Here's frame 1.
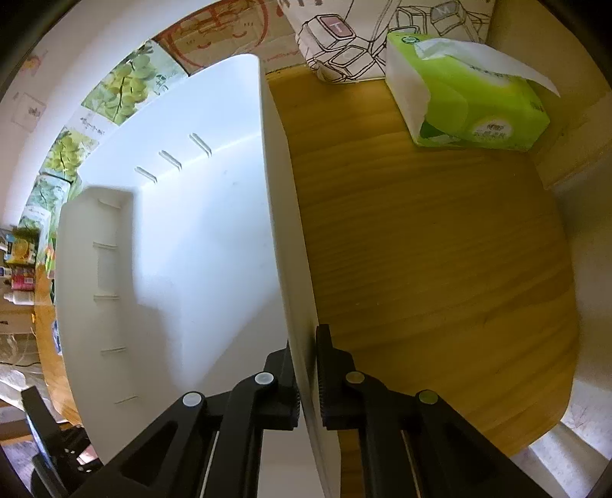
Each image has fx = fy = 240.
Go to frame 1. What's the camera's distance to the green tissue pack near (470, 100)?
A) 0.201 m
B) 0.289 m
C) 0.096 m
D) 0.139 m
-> C
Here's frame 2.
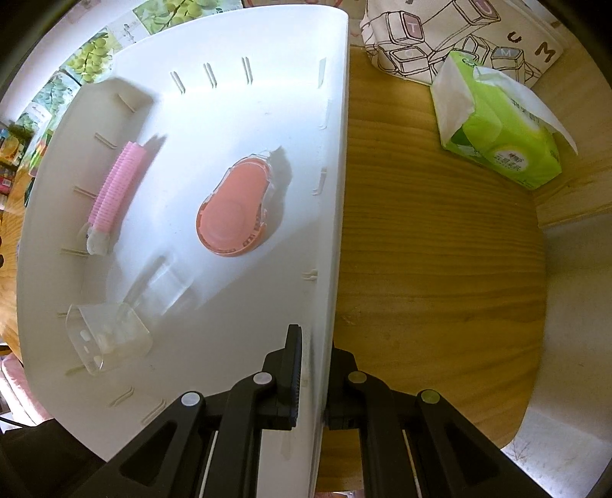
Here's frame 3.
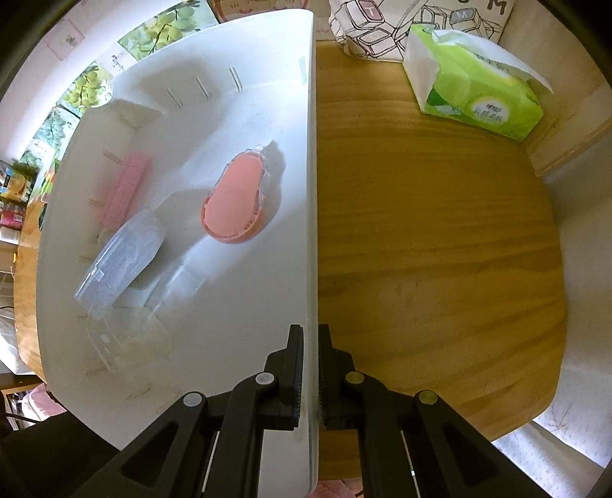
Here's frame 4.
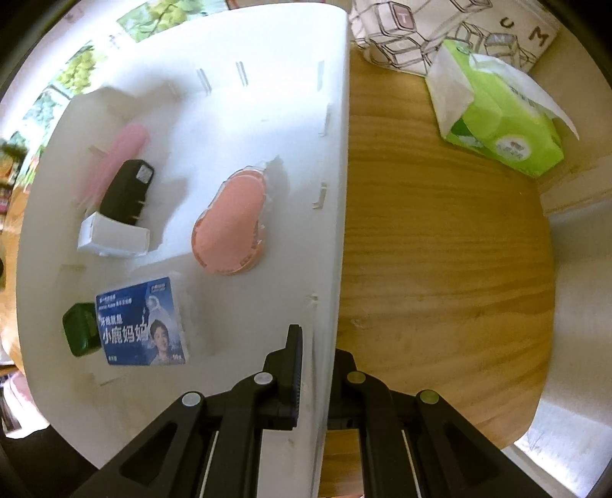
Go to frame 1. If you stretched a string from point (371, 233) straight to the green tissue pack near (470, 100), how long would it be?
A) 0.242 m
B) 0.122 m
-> B
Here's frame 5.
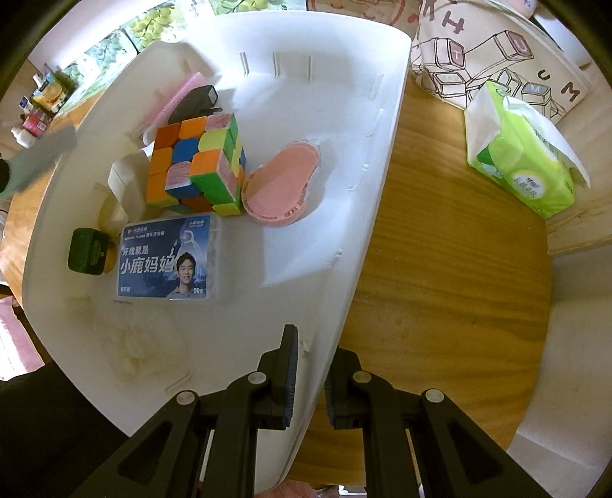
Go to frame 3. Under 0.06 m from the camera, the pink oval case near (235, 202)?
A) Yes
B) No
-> B
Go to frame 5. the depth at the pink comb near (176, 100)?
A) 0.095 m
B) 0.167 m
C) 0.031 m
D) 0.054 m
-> B
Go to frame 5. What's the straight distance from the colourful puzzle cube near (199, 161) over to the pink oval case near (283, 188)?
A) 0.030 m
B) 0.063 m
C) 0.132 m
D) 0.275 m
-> B
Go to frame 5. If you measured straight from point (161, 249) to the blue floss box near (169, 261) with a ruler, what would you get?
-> 0.011 m
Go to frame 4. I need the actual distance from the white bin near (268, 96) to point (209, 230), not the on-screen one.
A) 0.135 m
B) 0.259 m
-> A
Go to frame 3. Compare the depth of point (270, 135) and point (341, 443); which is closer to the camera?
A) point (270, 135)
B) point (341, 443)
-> B
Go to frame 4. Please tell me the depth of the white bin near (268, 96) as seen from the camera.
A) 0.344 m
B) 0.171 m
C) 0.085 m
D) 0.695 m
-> B
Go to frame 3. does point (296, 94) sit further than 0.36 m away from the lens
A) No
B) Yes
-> A
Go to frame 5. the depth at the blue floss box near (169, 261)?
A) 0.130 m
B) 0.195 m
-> A
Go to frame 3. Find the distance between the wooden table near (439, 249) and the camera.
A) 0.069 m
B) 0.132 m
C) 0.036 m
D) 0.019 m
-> B
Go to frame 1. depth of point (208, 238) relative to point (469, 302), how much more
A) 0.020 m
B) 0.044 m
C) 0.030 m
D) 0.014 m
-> B
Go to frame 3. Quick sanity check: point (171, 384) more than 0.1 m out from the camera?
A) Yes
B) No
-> A
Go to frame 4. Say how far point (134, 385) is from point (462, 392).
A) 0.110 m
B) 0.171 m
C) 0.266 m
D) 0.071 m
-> C
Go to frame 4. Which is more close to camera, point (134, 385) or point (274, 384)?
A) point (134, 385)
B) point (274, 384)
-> B
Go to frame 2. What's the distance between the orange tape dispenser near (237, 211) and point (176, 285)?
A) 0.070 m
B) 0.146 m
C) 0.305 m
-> A
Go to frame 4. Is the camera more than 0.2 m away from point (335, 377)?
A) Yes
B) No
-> B
